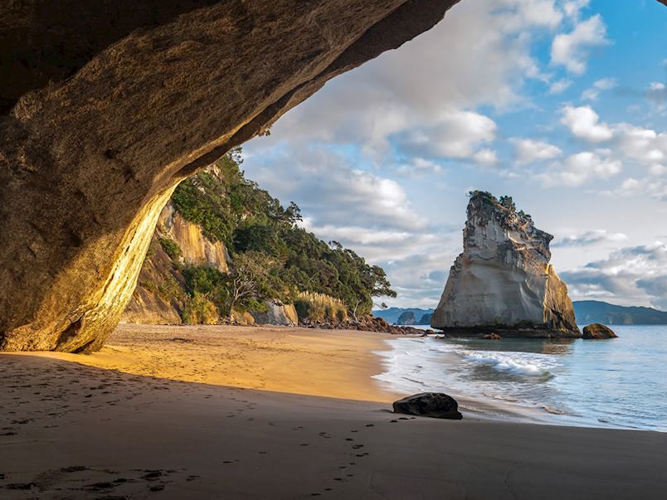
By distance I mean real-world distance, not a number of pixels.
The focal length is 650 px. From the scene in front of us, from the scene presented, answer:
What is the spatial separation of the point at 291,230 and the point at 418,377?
4462cm

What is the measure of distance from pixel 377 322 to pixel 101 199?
170ft

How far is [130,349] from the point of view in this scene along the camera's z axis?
15.5 meters

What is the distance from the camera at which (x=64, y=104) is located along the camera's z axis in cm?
891

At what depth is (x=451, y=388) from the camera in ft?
44.7

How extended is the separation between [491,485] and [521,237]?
173 ft

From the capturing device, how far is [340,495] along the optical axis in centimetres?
306

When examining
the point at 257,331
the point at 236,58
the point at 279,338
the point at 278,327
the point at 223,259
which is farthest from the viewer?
the point at 223,259

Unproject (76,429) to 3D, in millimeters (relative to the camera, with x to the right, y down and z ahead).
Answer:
(-1595, 1187, 4851)

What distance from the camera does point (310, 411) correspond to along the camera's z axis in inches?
254

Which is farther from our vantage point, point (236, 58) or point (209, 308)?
point (209, 308)

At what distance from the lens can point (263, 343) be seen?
2267cm

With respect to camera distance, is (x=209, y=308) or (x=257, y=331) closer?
(x=257, y=331)

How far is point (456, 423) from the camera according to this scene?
19.0 feet

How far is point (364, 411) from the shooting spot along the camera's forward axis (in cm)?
687

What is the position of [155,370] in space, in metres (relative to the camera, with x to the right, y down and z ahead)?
(-2.53, 1.84, 10.90)

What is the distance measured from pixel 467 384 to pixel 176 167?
8.05 meters

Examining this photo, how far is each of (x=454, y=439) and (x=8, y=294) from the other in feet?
27.2

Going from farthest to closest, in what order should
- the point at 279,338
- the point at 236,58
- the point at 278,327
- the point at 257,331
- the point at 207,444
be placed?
the point at 278,327 → the point at 257,331 → the point at 279,338 → the point at 236,58 → the point at 207,444

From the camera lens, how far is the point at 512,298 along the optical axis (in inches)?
2037

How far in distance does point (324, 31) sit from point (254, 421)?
5451mm

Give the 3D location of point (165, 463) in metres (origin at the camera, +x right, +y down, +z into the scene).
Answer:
(-0.83, 1.14, 3.80)

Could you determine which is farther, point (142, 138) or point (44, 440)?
point (142, 138)
